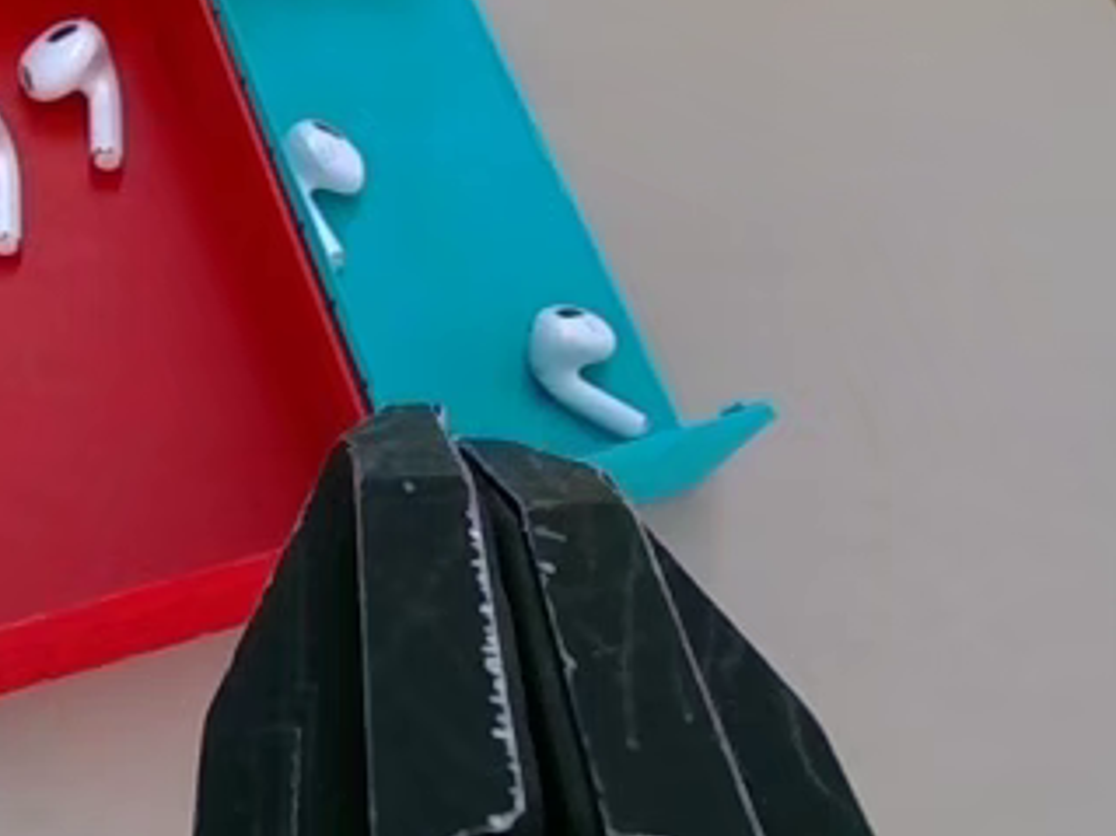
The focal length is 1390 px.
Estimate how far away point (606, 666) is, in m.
0.066
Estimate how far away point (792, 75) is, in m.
0.337
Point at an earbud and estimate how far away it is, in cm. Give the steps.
Location: (571, 341)
Endpoints: (555, 308), (600, 426)
Span in the image = √((600 - 555)² + (426 - 308)²) = 126 px
True span ≈ 2.5 cm
Distance = focal length · true span / span in the image = 1390 · 2.5 / 126 = 27.6 cm
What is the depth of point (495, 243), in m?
0.294
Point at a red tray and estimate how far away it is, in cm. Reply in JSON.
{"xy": [120, 400], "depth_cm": 25.5}
